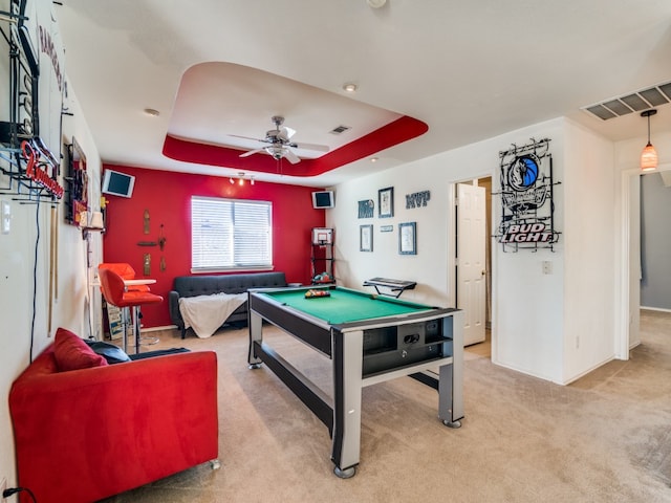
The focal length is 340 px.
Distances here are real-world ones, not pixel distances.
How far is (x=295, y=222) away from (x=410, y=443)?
195 inches

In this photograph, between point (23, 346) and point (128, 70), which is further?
point (128, 70)

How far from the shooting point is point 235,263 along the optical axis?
6.14 metres

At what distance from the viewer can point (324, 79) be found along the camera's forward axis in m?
2.51

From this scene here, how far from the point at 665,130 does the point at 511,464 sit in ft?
12.4

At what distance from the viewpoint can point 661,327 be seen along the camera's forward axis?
17.6 ft

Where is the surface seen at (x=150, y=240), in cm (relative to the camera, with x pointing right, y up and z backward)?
(-295, 18, -537)

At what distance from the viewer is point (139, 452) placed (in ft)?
5.73

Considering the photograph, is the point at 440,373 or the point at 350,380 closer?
the point at 350,380

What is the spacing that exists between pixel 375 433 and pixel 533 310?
2168mm

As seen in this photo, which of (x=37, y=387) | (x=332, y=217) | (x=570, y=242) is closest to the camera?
(x=37, y=387)

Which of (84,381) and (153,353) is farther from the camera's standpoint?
(153,353)

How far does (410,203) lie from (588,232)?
2122 millimetres

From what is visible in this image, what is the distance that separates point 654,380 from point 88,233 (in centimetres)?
578

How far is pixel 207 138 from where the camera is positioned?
4.68m

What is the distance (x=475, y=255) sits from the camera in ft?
15.2

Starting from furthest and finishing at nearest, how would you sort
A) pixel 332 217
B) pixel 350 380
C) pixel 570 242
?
pixel 332 217
pixel 570 242
pixel 350 380

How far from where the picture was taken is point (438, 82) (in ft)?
8.43

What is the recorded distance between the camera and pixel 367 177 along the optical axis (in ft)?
18.8

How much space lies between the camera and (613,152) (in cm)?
390

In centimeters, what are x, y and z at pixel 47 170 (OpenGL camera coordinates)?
(-133, 38, -156)

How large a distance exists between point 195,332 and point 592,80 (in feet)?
17.4

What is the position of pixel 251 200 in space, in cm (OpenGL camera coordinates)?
(-156, 94, -621)
